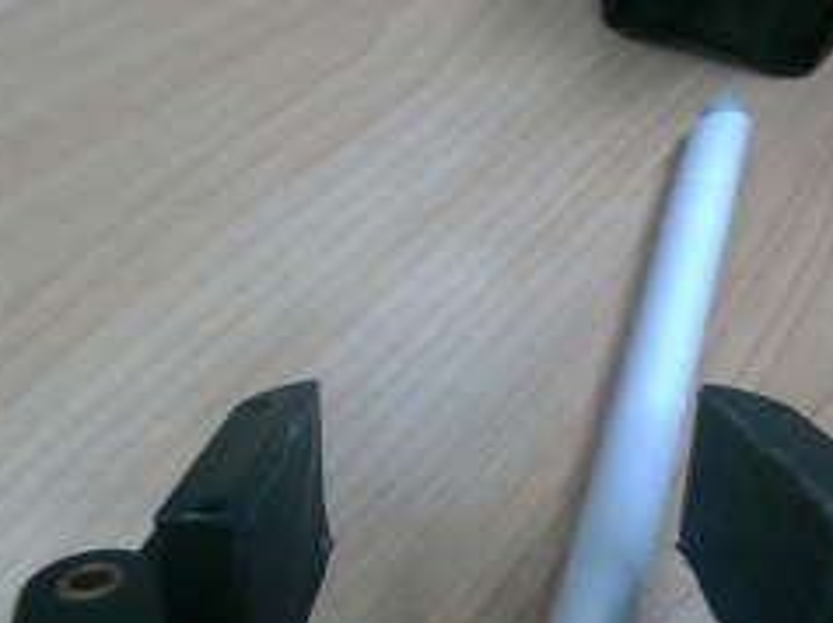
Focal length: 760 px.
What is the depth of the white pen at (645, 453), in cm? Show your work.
Real size ≈ 1.2 cm
Edge pixels: (603, 443), (674, 461)
Size in pixels = √((674 − 603)² + (461 − 443)²) = 73 px
Distance from the camera = focal length × real size / size in pixels = 760 × 1.2 / 73 = 12.5 cm
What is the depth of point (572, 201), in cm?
16.5
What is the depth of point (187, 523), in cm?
7.0
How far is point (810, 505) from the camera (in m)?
0.072
